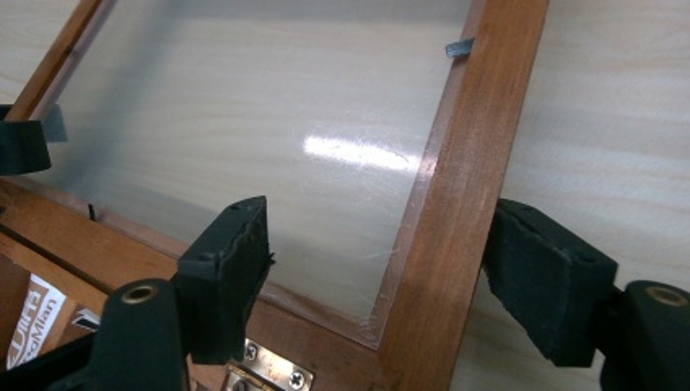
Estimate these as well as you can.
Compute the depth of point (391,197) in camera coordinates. Relative to the camera, point (391,197) sits at a depth of 15.1 cm.
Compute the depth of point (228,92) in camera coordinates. Relative to the camera, point (228,92) sits at a depth of 20.7 cm.
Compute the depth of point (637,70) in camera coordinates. Relative to the camera, point (637,70) sits at a depth of 13.2 cm.
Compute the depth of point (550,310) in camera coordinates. Relative to the camera, point (550,310) sits at a depth of 6.9 cm.
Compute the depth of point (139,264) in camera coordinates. Relative to the camera, point (139,264) sits at a depth of 11.0 cm.
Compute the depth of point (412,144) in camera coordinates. Relative to the camera, point (412,144) sits at a depth of 15.6 cm.
